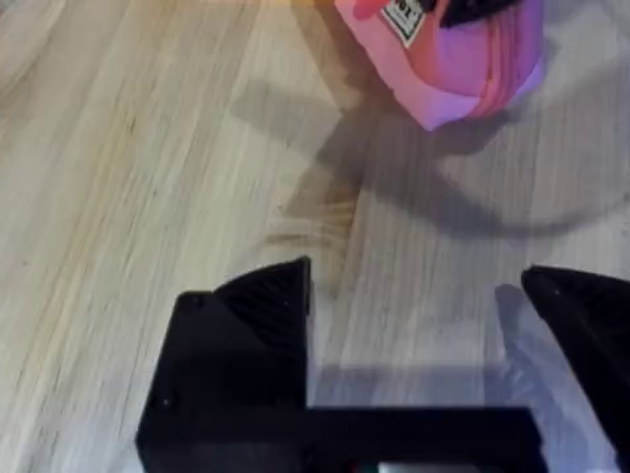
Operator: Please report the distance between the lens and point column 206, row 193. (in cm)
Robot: The camera is 27.7cm from point column 206, row 193.
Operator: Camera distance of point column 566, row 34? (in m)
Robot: Depth: 0.290m.
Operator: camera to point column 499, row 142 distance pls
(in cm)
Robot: 27.1cm from the camera.
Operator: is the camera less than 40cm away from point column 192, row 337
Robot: Yes.
